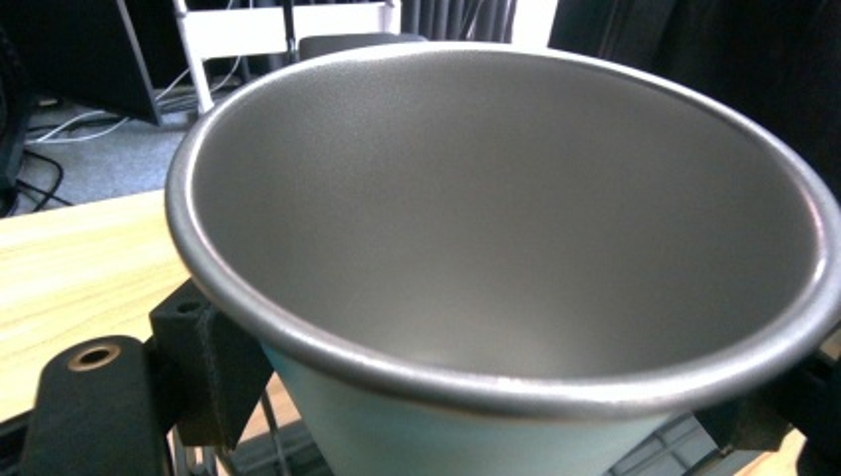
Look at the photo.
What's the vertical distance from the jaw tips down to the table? The drop is 12.2 centimetres.
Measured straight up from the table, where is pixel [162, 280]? Its height is 0.0 centimetres.
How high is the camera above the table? It's 20.2 centimetres up.
